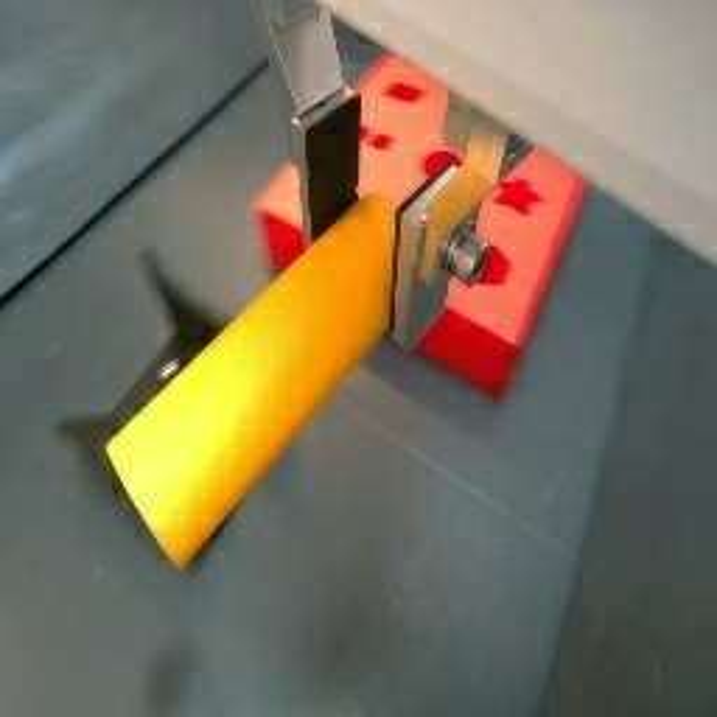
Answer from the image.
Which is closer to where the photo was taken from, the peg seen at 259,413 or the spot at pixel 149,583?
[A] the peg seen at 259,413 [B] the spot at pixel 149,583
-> A
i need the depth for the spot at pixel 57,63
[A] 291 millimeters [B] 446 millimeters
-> B
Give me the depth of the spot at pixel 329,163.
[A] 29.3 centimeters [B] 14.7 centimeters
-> B
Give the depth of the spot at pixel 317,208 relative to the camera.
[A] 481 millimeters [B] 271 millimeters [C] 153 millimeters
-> C
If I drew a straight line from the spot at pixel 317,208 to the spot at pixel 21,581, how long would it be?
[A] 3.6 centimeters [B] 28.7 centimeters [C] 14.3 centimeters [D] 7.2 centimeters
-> B
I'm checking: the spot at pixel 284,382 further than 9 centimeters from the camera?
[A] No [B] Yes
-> B
